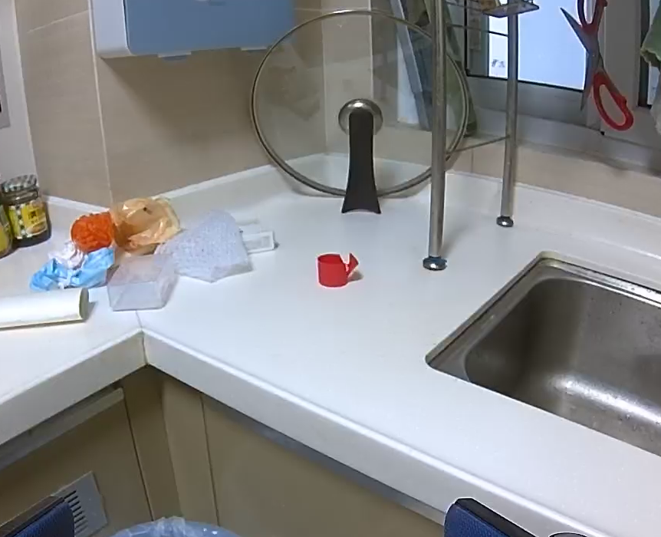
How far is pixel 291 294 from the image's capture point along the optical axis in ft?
1.998

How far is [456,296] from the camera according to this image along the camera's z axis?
61.7 cm

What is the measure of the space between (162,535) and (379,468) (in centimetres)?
33.6

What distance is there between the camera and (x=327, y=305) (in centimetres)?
58.7

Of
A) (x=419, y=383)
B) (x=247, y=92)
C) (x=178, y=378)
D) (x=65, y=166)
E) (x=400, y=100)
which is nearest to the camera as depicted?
(x=419, y=383)

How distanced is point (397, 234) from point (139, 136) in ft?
1.234

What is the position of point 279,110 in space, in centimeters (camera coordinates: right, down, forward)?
(-8.0, -26.8, 94.7)

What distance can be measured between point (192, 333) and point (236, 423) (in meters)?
0.095

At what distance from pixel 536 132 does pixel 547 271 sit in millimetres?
283

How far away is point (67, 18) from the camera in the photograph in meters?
0.664

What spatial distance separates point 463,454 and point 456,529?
10.65 inches

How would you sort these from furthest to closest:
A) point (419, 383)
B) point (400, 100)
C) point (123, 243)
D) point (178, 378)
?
point (400, 100) > point (123, 243) > point (178, 378) > point (419, 383)

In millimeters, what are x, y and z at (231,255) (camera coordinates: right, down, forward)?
(-113, -15, 655)

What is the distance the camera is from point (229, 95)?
852mm

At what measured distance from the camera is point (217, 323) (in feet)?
1.790

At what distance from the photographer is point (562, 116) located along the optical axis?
0.911 metres

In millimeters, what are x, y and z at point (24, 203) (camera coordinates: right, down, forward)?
(-447, -111, 769)

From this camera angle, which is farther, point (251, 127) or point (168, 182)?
point (251, 127)

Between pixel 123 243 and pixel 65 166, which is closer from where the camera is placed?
pixel 123 243

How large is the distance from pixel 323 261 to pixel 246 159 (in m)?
0.339

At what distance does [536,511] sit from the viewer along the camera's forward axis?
0.320 meters

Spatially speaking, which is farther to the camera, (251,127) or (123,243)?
(251,127)

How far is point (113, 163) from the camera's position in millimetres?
711
